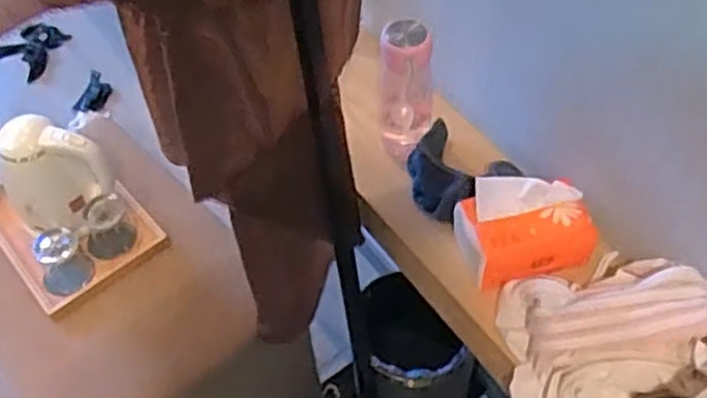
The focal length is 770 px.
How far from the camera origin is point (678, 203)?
2.804 ft

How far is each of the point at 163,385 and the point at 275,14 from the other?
0.637m

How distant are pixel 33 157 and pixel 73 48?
118.4cm

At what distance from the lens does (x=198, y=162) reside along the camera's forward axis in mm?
889

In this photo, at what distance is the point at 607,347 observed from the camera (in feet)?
2.720

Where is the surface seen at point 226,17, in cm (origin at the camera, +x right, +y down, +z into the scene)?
(-12.2, -17.5, 73.0)

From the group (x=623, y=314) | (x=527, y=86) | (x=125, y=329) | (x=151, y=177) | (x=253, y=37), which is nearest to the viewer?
(x=253, y=37)

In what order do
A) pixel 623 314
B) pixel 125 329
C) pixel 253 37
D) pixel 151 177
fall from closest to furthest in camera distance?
pixel 253 37, pixel 623 314, pixel 125 329, pixel 151 177

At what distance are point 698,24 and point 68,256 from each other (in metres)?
0.971

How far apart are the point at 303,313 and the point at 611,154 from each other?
0.533 meters

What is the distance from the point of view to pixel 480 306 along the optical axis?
3.097 feet

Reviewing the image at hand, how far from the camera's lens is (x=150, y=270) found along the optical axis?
4.077ft

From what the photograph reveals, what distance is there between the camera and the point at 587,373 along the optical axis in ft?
2.719

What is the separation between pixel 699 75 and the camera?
77.7 cm

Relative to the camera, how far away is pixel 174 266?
1233 millimetres

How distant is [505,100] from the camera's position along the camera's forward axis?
39.98 inches

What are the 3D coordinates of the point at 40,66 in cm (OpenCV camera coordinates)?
(-92.6, -39.1, 224.1)

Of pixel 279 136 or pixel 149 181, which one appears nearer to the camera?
pixel 279 136

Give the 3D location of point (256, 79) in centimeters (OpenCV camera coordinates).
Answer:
(-10.2, -12.6, 80.2)

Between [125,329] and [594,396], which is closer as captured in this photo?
[594,396]

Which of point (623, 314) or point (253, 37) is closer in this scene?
point (253, 37)

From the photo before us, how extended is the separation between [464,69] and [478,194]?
220 mm

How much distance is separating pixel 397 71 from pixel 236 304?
0.448m
